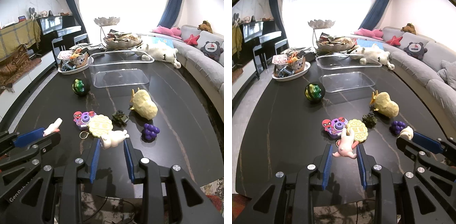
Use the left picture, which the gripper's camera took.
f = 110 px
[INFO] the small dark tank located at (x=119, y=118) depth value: 24.9 cm.
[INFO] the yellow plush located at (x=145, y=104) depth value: 23.9 cm.
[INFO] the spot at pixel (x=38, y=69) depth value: 117.4 cm.
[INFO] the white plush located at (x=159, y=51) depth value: 51.0 cm.
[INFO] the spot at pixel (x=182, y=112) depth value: 27.4 cm.
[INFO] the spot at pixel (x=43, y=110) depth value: 32.8 cm.
